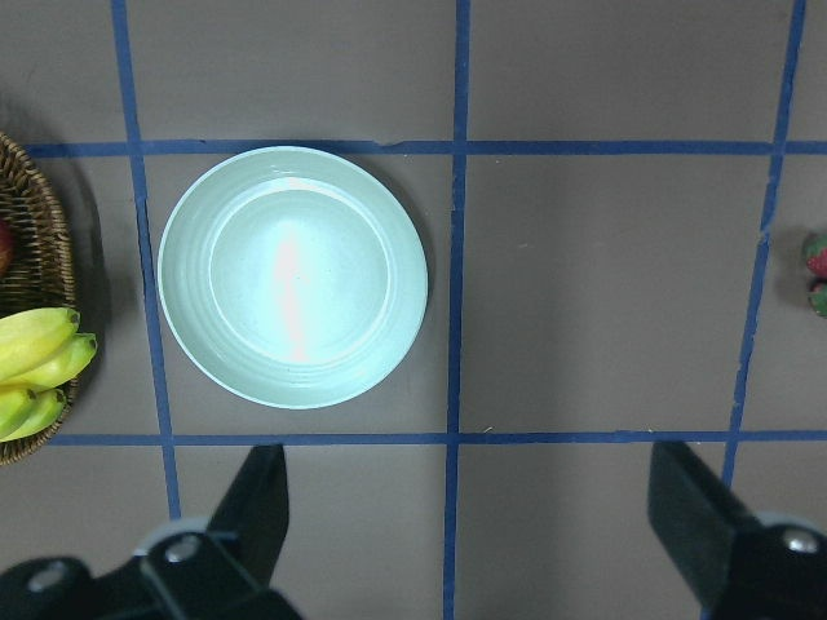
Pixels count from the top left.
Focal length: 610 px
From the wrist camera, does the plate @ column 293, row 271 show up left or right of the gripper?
I'd say left.

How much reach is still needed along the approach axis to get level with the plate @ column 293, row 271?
12.2 in.

